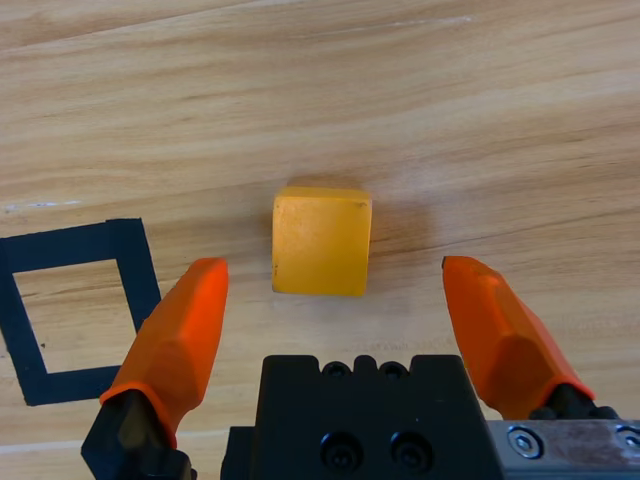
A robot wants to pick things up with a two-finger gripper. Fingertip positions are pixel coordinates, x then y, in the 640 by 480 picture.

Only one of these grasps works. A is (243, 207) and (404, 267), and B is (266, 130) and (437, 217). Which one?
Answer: A

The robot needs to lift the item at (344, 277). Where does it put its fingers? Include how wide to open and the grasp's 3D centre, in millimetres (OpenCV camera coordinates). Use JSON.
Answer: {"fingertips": [[260, 229], [390, 236]], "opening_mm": 61, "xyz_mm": [2, -7, 184]}

